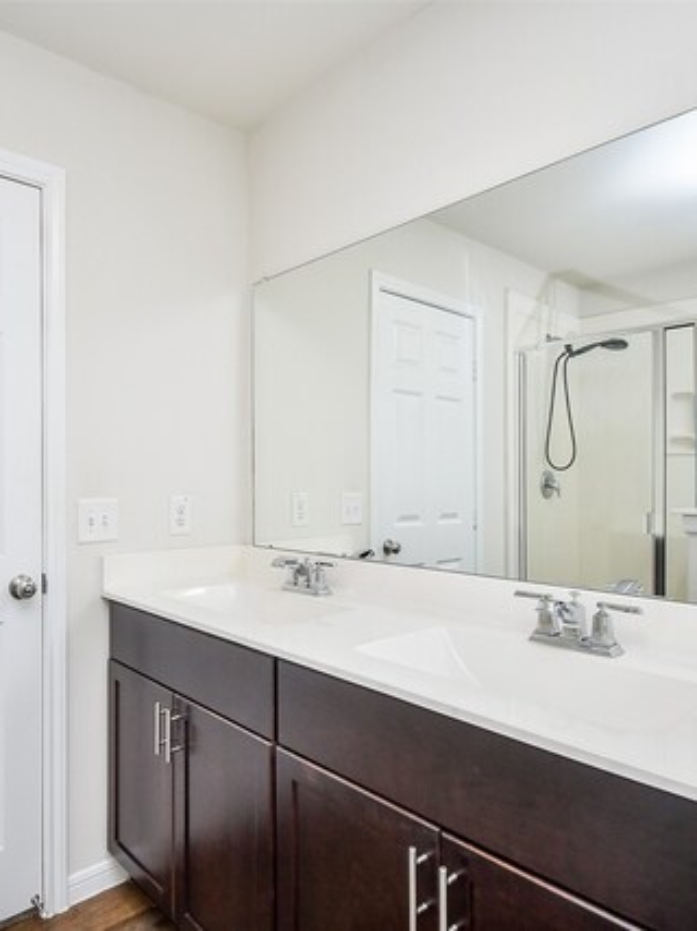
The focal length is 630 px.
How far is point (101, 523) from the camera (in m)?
1.858
